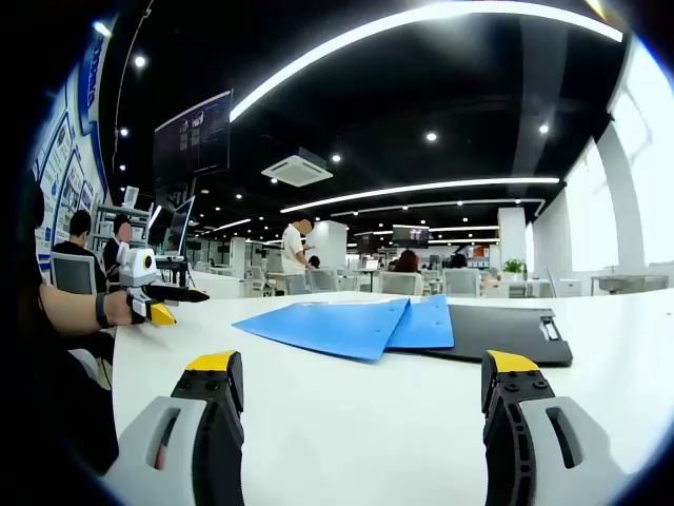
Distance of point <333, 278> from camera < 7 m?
yes
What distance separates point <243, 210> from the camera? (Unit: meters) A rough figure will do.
around 4.8 m
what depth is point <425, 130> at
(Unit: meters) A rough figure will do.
around 2.7 m
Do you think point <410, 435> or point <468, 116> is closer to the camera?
point <410, 435>
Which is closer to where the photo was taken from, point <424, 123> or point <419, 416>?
point <419, 416>
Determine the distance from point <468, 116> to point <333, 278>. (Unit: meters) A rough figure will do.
around 2.9 m
